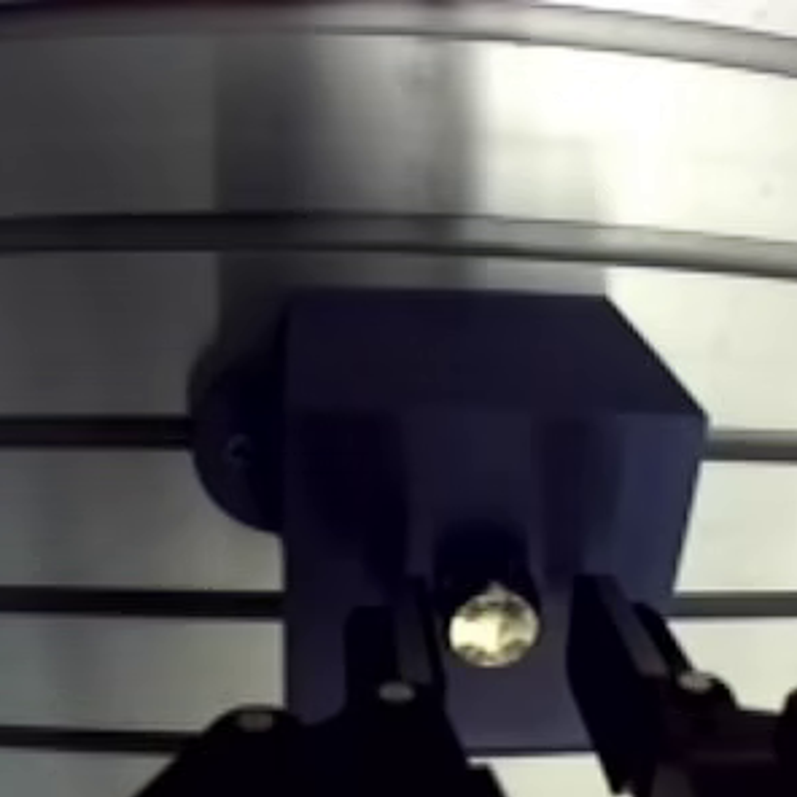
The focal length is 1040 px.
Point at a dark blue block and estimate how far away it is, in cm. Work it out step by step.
Position in the image: (494, 416)
Edges: (284, 521), (685, 521)
Apparent size = 685 − 284 = 401 px
Real size ≈ 7.2 cm
Depth = focal length × real size ÷ apparent size = 1040 × 7.2 ÷ 401 = 18.7 cm
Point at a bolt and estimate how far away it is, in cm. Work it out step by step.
Position in the image: (494, 628)
Edges: (463, 659), (524, 598)
Apparent size = √((524 − 463)² + (659 − 598)²) = 86 px
Real size ≈ 1.6 cm
Depth = focal length × real size ÷ apparent size = 1040 × 1.6 ÷ 86 = 19.3 cm
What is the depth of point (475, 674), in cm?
19.1
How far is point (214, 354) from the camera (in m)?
0.239
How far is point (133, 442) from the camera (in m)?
0.252
